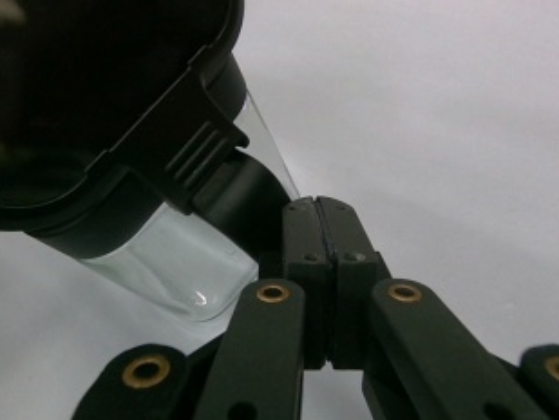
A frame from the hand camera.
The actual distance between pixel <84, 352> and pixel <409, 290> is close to fifteen centimetres.
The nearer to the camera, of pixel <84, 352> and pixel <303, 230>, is pixel <303, 230>.
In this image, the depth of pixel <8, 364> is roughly eighteen centimetres.
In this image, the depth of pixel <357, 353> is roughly eight centimetres.
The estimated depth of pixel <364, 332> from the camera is eight centimetres.
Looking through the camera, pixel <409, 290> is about seven centimetres away.
